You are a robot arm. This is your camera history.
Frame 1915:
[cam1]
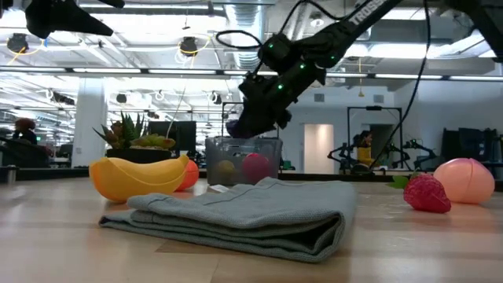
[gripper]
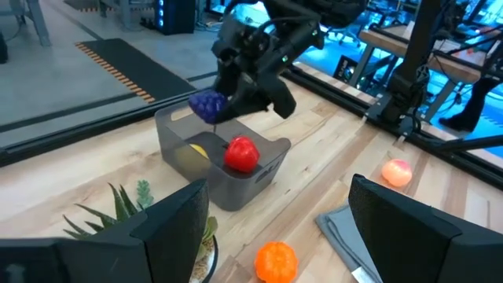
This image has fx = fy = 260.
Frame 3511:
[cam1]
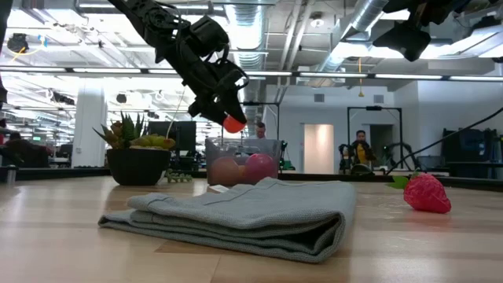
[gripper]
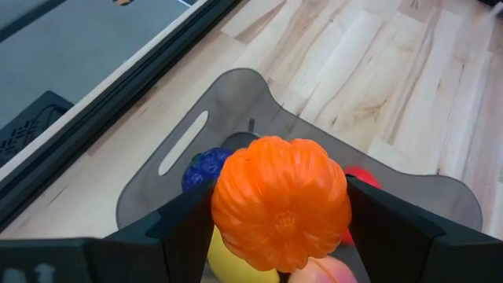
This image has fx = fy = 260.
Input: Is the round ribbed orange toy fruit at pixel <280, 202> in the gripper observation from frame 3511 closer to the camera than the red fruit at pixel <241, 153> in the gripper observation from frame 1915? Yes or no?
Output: Yes.
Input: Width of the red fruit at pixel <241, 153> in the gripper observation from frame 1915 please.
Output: 2.2 inches.
